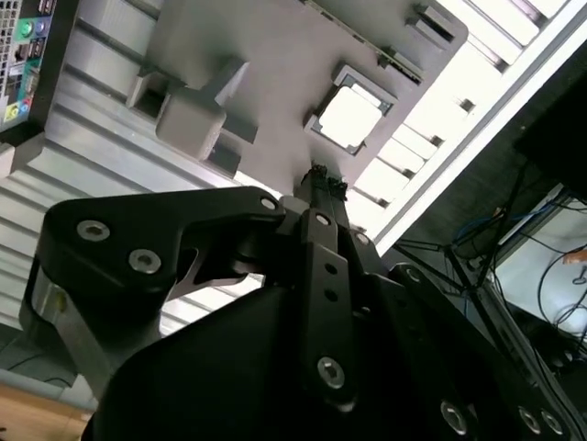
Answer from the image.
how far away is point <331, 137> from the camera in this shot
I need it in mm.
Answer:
321
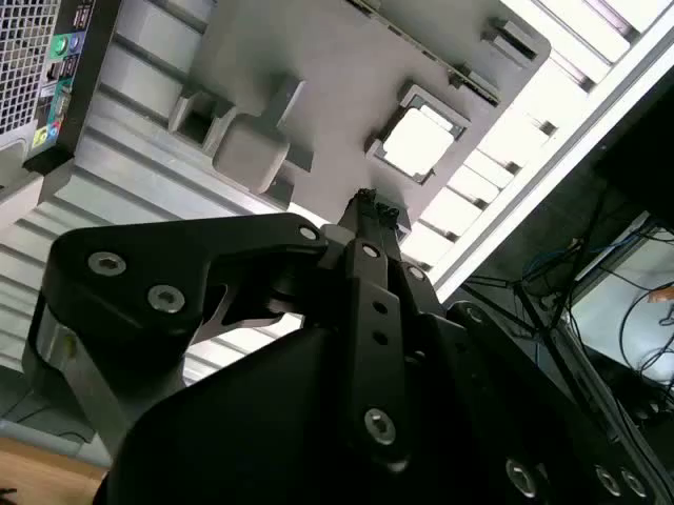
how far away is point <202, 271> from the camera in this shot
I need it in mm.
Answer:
84
